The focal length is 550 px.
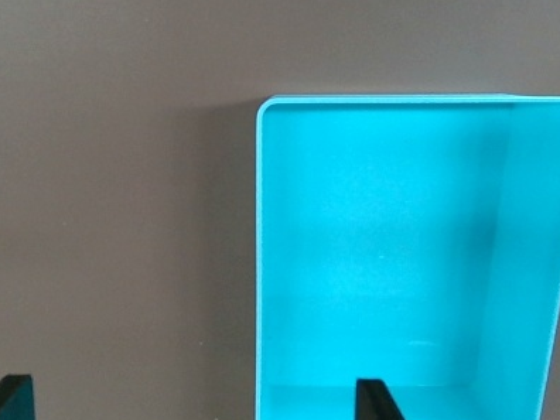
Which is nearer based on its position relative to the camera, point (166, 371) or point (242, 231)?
point (242, 231)

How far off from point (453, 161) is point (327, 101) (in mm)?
168

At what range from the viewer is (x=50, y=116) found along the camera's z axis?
479mm

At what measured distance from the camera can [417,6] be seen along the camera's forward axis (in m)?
0.475

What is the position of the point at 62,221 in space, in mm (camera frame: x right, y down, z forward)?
(-207, 11, 508)

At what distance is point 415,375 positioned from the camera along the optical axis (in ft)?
1.903

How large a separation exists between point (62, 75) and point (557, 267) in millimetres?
444

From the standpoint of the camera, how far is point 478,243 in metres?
0.543

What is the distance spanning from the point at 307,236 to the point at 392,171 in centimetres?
10.0

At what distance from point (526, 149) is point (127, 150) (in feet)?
1.156

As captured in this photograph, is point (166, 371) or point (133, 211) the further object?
point (166, 371)

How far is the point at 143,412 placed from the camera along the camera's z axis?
57.5 cm

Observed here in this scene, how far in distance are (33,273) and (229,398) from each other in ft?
0.782

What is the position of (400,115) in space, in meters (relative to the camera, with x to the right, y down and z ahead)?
(0.109, -0.086, 0.502)

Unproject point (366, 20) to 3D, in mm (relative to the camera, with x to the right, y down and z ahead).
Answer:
(75, -164, 475)

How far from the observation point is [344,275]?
21.38 inches

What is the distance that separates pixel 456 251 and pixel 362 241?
0.091 metres

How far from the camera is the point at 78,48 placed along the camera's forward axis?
46.3cm

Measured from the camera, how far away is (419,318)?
56.2 centimetres

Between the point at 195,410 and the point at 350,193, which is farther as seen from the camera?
the point at 195,410

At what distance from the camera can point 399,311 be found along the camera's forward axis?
1.832ft
